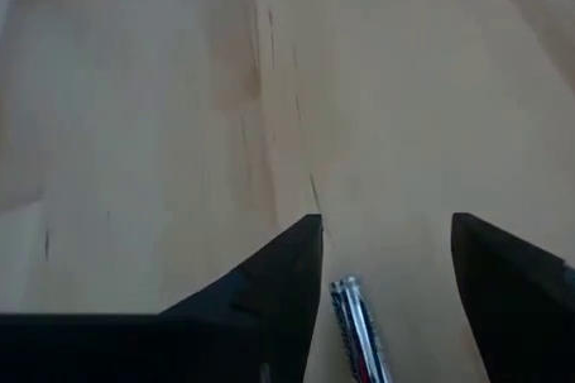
Is the silvery battery at a distance of less than 0.6 in from the tips of the gripper fingers? (Y/N)
N
